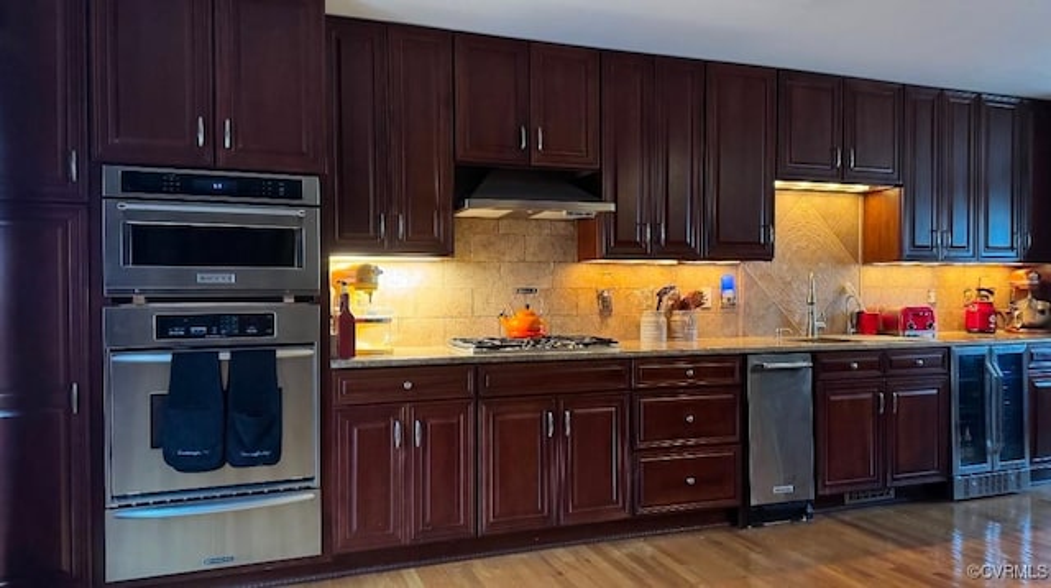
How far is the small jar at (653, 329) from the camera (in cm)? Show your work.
Edges: (653, 310), (653, 343)
Real size ≈ 18.8 cm
Size in the image = 343 - 310 = 33 px
Focal length ≈ 710 px
Distance from the camera = focal length * real size / size in the image = 710 * 18.8 / 33 = 404.5 cm
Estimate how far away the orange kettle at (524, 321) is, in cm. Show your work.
Edges: (499, 321), (543, 321)
Real size ≈ 23.2 cm
Size in the image = 543 - 499 = 44 px
Distance from the camera = focal length * real size / size in the image = 710 * 23.2 / 44 = 374.4 cm
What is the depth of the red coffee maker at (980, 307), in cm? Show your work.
Edges: (980, 287), (980, 333)
Real size ≈ 30.9 cm
Size in the image = 333 - 287 = 46 px
Distance from the camera = focal length * real size / size in the image = 710 * 30.9 / 46 = 476.9 cm
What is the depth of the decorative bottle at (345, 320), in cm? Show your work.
Edges: (345, 282), (345, 359)
Real size ≈ 34.3 cm
Size in the image = 359 - 282 = 77 px
Distance from the camera = focal length * real size / size in the image = 710 * 34.3 / 77 = 316.3 cm
